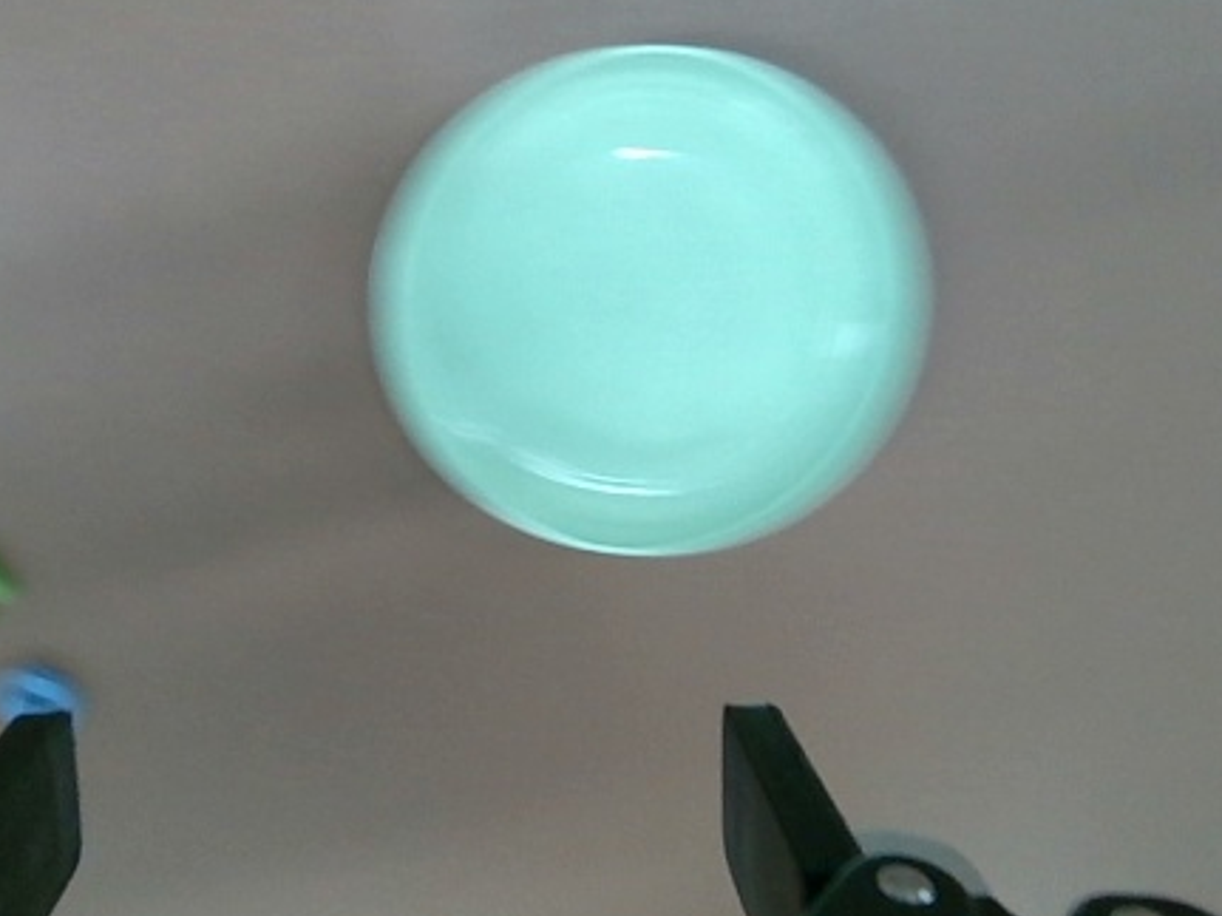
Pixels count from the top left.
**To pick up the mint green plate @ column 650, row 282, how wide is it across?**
21.4 centimetres

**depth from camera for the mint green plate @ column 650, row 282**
43.2 centimetres

